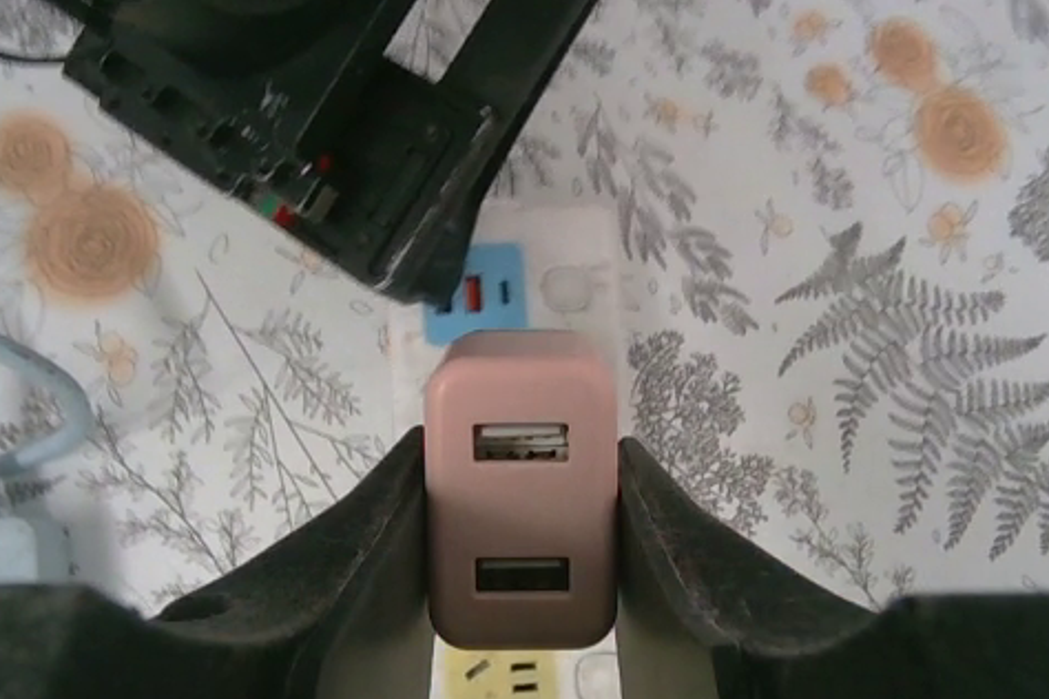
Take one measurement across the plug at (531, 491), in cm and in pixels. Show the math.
Actual size ≈ 2.5 cm
Edge pixels: (428, 491), (616, 491)
Apparent size = 616 - 428 = 188 px
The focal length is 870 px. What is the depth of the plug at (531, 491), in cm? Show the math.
Depth = focal length * actual size / apparent size = 870 * 2.5 / 188 = 11.6 cm
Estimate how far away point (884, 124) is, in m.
0.356
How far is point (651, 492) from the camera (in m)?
0.115
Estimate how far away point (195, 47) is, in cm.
18.6
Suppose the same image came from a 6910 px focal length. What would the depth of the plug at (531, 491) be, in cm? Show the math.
Depth = focal length * actual size / apparent size = 6910 * 2.5 / 188 = 91.9 cm
